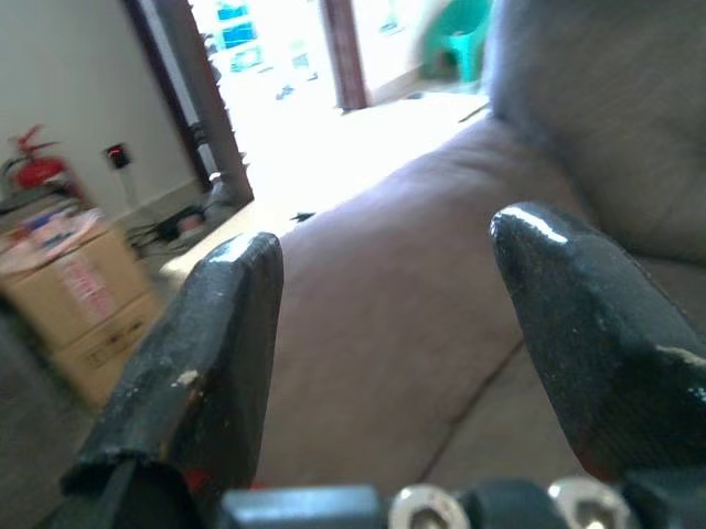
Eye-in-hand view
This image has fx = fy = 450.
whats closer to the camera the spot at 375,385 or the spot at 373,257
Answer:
The spot at 375,385
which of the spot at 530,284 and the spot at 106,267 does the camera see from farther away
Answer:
The spot at 106,267
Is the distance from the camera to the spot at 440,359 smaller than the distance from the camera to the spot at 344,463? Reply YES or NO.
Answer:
NO
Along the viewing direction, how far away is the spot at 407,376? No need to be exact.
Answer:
41 cm
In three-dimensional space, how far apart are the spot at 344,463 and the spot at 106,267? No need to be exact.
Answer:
84 cm
